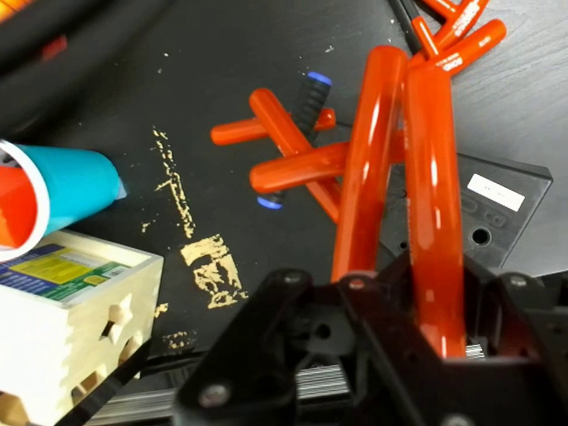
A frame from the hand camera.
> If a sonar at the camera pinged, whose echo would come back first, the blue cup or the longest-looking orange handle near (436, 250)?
the longest-looking orange handle
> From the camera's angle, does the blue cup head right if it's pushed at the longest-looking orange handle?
yes
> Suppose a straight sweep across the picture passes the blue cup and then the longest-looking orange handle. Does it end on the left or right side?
right
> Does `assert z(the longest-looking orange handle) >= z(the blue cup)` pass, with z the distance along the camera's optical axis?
no
